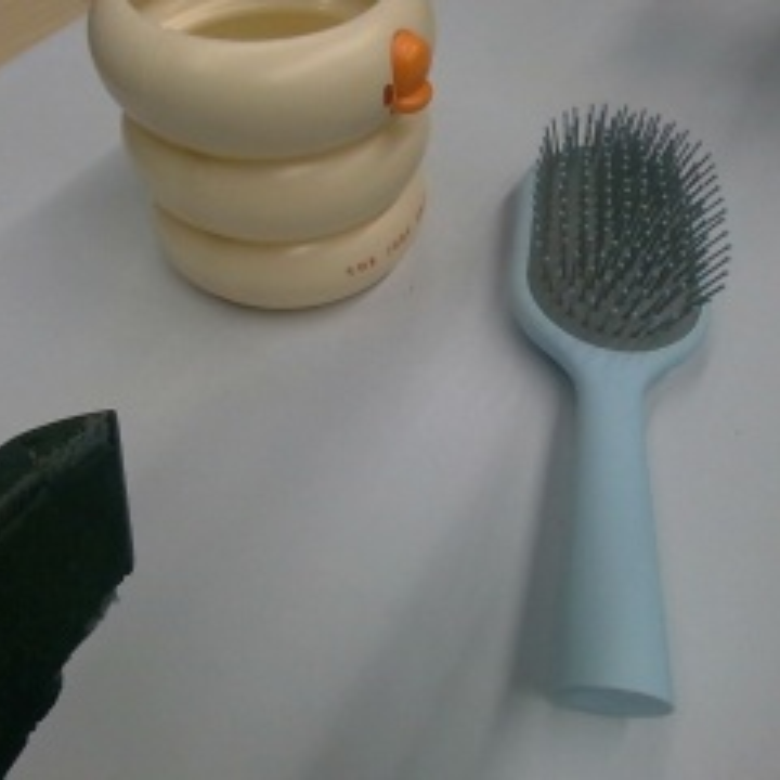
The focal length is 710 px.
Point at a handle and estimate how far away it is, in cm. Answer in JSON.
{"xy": [612, 651], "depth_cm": 16.9}
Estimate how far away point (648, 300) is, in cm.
23.7
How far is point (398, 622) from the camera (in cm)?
20.0
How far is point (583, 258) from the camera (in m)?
0.247
